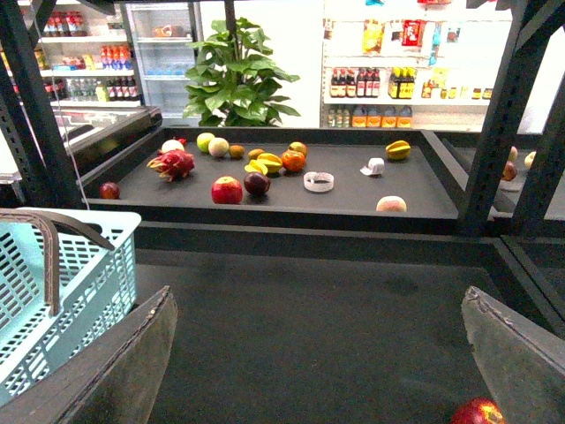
how wide would u say the red fruit near (x=173, y=163) is
[a] 9 cm
[b] 2 cm
[c] 4 cm
[d] 18 cm
a
I'm curious how long the red fruit near (x=173, y=163) is.
[a] 7 cm
[b] 13 cm
b
what's the real distance the red apple near (x=226, y=187) to the basket near (x=94, y=287)
[a] 28 cm
[b] 195 cm
[c] 102 cm
[d] 53 cm
d
